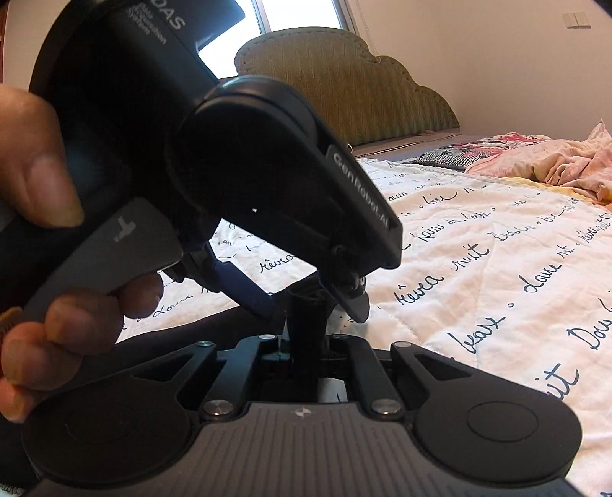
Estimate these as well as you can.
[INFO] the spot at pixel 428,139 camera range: 57.1 in
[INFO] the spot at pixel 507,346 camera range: 5.0 in
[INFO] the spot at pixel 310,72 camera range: 51.7 in
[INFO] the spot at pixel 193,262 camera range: 5.7 in
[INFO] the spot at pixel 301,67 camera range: 50.9 in
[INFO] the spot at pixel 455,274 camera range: 8.1 in
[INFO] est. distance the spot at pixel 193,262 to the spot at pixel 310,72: 60.8 in
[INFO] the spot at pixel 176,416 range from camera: 2.0 in
